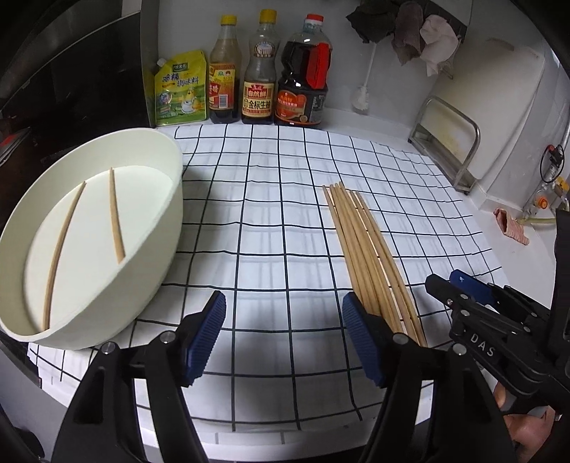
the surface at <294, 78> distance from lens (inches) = 13.0
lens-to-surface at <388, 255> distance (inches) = 9.3
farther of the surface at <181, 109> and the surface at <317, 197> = surface at <181, 109>
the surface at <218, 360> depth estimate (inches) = 5.8
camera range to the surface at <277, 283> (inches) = 7.9
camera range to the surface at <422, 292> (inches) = 8.4
